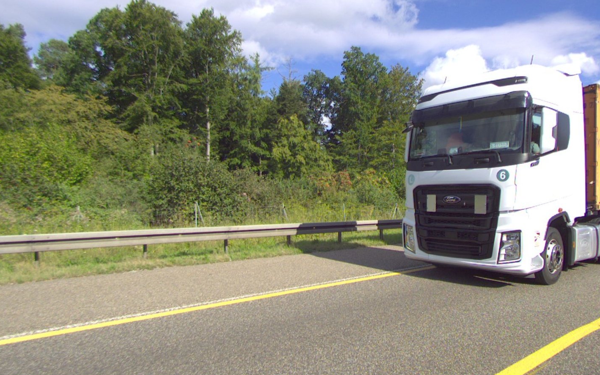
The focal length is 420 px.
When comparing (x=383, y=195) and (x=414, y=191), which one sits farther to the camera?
(x=383, y=195)

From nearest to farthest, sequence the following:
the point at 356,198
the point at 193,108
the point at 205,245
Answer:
the point at 205,245 → the point at 356,198 → the point at 193,108

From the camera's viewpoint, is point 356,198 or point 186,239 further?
point 356,198

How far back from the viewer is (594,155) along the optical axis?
8.83 metres

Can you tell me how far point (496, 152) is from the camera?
6.89 meters

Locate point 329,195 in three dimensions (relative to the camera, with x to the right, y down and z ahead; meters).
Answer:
(1.66, 0.41, 23.16)

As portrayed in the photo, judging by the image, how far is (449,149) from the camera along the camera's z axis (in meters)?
9.09

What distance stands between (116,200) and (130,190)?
1818 millimetres

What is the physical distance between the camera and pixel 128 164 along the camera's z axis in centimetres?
2146

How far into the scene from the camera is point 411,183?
818cm

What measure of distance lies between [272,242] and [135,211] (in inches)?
290

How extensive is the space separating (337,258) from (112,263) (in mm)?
4838

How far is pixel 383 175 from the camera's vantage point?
29722 millimetres

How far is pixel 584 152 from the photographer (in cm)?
791

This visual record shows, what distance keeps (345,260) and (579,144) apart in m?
5.24

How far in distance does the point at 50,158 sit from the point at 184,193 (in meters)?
5.98

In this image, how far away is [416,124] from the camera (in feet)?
27.8

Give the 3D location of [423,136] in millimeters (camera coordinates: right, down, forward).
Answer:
(2505, -1000, 8448)

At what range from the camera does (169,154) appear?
22.5 m

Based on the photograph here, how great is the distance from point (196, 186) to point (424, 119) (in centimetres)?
1198

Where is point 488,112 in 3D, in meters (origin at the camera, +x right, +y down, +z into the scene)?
(3.39, -1.30, 7.50)

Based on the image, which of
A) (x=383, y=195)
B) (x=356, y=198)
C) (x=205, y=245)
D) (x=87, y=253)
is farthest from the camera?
(x=383, y=195)

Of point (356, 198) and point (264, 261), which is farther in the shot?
point (356, 198)
